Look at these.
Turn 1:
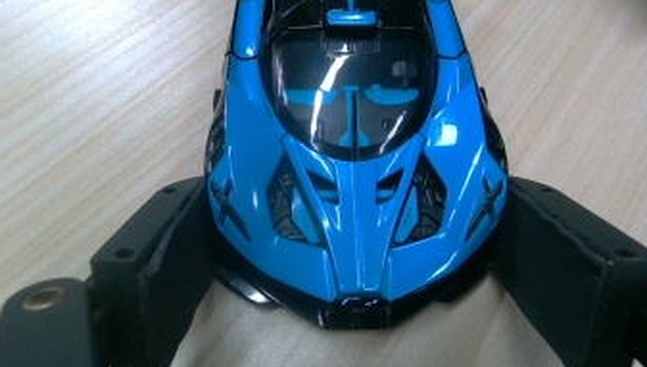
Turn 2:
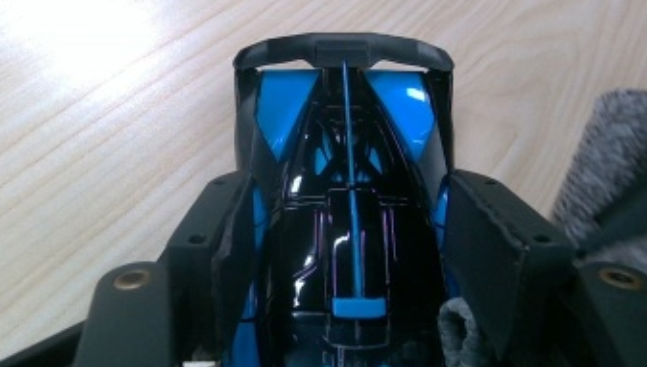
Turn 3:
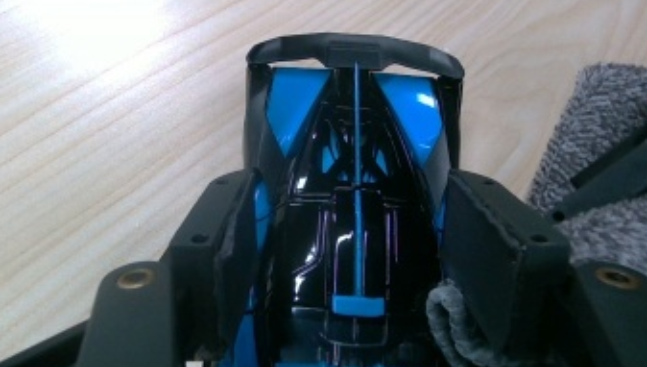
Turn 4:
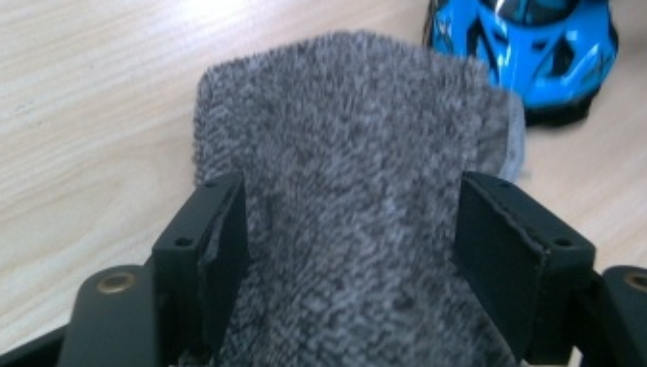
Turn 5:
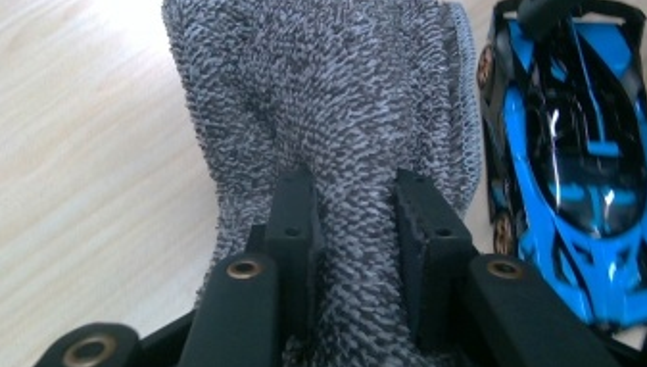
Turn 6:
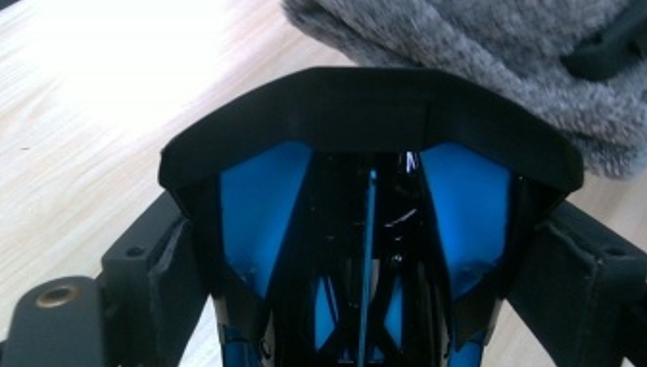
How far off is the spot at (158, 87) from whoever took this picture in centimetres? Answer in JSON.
{"answer_cm": 27.7}
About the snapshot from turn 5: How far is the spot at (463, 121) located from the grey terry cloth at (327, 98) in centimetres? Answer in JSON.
{"answer_cm": 3.6}
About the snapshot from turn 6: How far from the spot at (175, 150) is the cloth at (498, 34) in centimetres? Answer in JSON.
{"answer_cm": 12.0}
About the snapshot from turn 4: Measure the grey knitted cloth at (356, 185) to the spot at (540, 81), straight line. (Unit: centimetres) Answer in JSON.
{"answer_cm": 7.5}
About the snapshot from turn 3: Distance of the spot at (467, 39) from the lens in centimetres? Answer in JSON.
{"answer_cm": 19.3}
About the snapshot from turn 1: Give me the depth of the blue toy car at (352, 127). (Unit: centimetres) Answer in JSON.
{"answer_cm": 8.1}
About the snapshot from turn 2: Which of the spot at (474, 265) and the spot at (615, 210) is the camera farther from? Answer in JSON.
{"answer": "spot at (615, 210)"}
